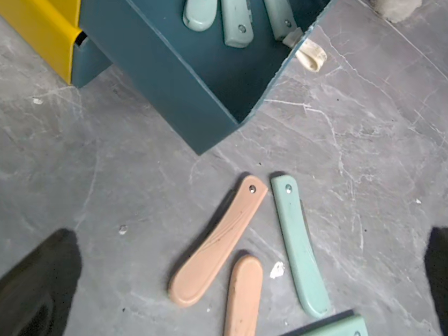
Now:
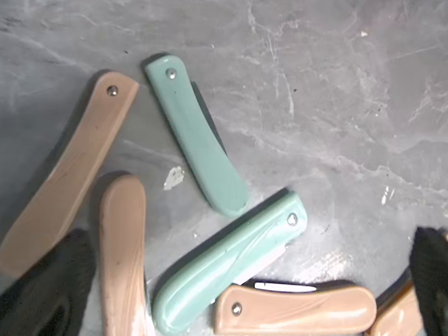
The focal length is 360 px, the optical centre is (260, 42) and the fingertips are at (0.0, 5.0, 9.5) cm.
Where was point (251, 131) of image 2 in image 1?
[332, 252]
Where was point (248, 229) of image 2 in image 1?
[326, 332]
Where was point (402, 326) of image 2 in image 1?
out of view
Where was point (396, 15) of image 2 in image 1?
[444, 194]
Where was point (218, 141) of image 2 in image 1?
[312, 251]
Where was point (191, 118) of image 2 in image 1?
[297, 227]
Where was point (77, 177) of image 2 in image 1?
[225, 245]
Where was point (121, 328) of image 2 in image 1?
out of view
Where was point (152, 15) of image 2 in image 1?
[279, 142]
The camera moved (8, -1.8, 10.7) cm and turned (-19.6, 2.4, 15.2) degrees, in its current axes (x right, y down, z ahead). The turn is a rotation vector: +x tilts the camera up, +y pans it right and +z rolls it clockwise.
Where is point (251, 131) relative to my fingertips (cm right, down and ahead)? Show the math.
In image 1: (332, 252)
Lens distortion: small
With the camera's turn undone = (332, 252) rotated by (19.6, -2.4, -15.2) degrees = (340, 90)
Disparity in x = 340 - 251 = 89 px
Pixels from centre = 340 - 260 = 80 px
Depth = (focal length * move right - pixels from centre * move ahead) / disparity = (360 * 8 - 80 * 10.7) / 89 = (2880 - 856) / 89 = 2024 / 89 = 22.7 cm
Right of the camera ≈ -0.6 cm
Down from the camera ≈ 5.2 cm
Offset = (right, down, depth) - fingertips = (-0.6, 5.2, 22.7) - (0.0, 5.0, 9.5) = (-0.6, 0.2, 13.2) cm
Would the fingertips close on that exact spot? no
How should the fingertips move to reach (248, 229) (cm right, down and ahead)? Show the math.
In image 1: (326, 332)
Lens distortion: small
With the camera's turn undone = (326, 332) rotated by (19.6, -2.4, -15.2) degrees = (347, 148)
Disparity in x = 347 - 248 = 99 px
Pixels from centre = 347 - 260 = 87 px
Depth = (focal length * move right - pixels from centre * move ahead) / disparity = (360 * 8 - 87 * 10.7) / 99 = (2880 - 930.9) / 99 = 1949.1 / 99 = 19.7 cm
Right of the camera ≈ -0.6 cm
Down from the camera ≈ 9.6 cm
Offset = (right, down, depth) - fingertips = (-0.6, 9.6, 19.7) - (0.0, 5.0, 9.5) = (-0.6, 4.6, 10.2) cm
Would the fingertips close on that exact spot? no
